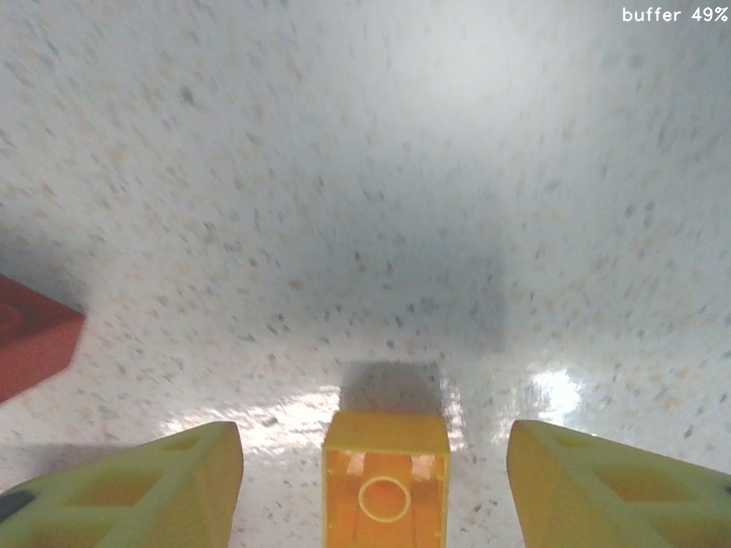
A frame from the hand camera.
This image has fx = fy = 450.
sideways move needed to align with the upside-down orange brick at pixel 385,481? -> 0.3 centimetres to the right, approximately.
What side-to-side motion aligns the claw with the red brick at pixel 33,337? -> My estimate is 8.9 centimetres to the left.
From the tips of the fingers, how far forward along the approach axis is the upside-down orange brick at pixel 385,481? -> That'd be 1.3 centimetres.
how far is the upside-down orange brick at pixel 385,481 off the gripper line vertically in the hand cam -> Estimate: 2.7 centimetres down.
